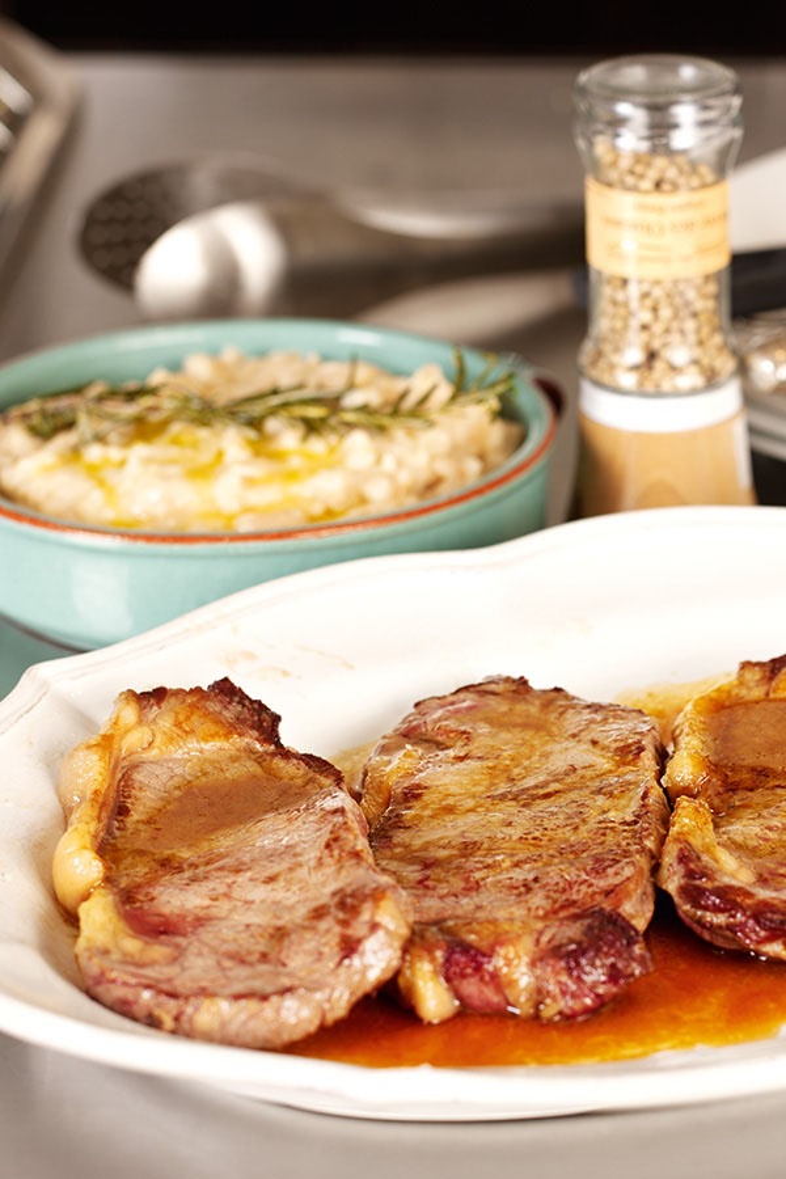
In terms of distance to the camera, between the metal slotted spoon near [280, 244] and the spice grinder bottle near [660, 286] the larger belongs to the metal slotted spoon.
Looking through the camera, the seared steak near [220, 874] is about 56.2 centimetres away.
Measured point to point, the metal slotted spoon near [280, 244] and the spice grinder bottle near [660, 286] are 26.1 centimetres apart.
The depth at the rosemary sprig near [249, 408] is 74.1 centimetres.
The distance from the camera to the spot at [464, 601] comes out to 66.7 centimetres.
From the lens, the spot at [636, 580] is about 68.5 centimetres away.
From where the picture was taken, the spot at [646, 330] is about 71.0 centimetres away.
